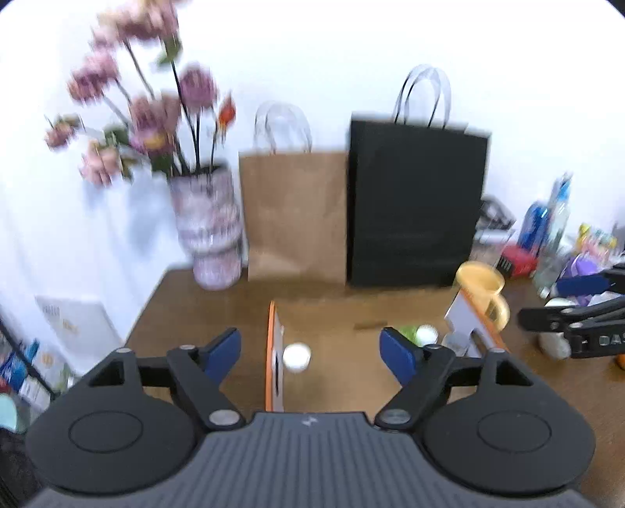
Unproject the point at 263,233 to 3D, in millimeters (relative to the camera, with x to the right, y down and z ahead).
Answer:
(-97, -56, 590)

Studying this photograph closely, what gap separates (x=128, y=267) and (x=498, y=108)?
40.25 inches

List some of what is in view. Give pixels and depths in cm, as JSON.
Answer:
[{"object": "box", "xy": [273, 352], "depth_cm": 37.6}, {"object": "white jar", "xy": [295, 356], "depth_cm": 42.3}]

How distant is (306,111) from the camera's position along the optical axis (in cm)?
51.5

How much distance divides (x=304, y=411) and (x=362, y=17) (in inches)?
26.67

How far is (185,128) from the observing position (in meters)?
0.519

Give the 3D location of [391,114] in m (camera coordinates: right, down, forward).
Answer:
(0.161, -0.290, 0.515)

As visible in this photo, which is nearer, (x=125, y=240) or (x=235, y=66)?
(x=235, y=66)

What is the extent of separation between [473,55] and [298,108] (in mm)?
399

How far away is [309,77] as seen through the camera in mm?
477

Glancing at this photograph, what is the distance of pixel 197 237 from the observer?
1.690ft

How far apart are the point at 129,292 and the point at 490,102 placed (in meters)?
1.075

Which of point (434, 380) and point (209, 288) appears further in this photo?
point (209, 288)

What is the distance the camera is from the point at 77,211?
61.0cm

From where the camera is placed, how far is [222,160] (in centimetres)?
55.7

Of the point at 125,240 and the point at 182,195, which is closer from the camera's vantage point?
the point at 182,195

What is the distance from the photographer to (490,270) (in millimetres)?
496

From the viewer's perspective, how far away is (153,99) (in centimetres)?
31.2
